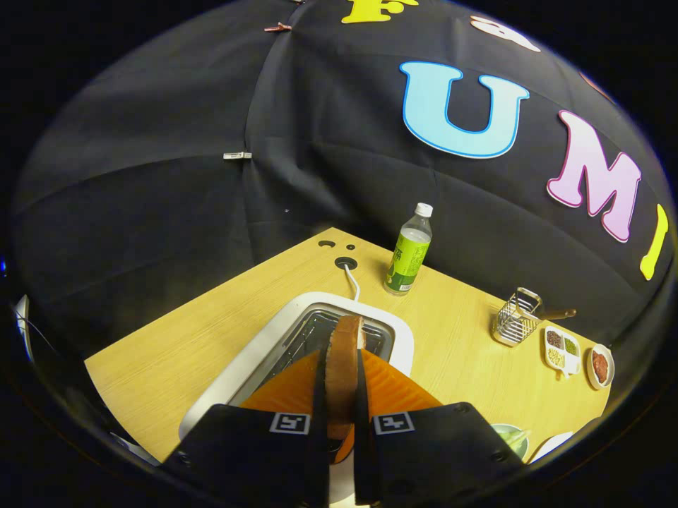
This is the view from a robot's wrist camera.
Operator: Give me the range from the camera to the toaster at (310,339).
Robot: Roughly 17.5 cm from the viewpoint.
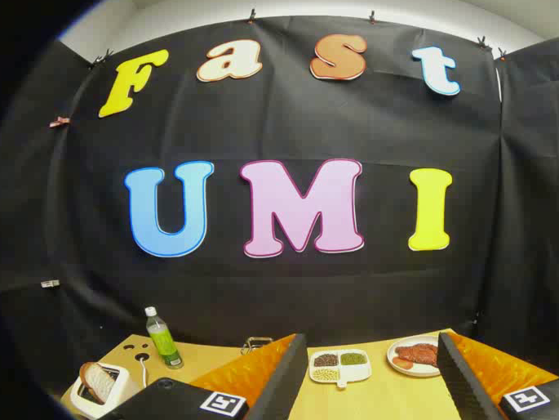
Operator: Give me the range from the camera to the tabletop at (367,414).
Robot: Roughly 36.4 cm from the viewpoint.
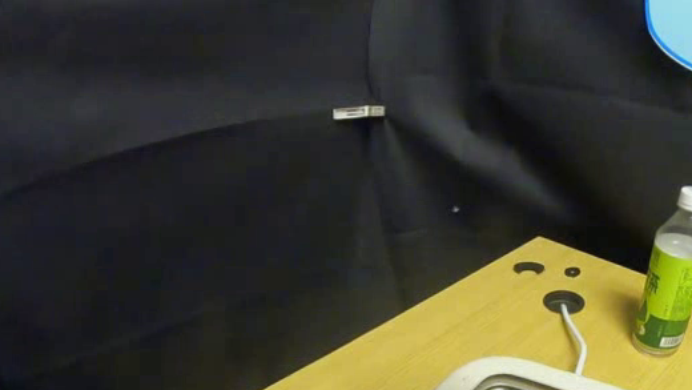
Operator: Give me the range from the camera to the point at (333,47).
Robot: Roughly 72.1 cm from the viewpoint.
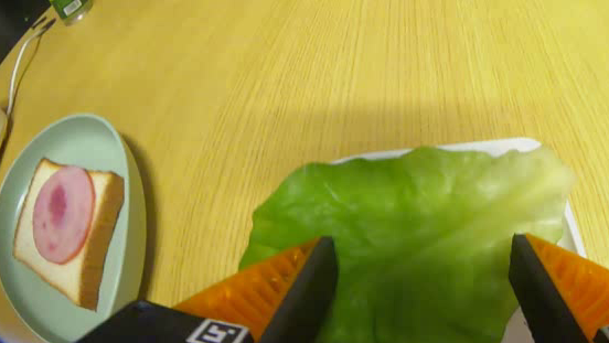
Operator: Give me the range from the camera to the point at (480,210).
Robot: Roughly 13.2 cm from the viewpoint.
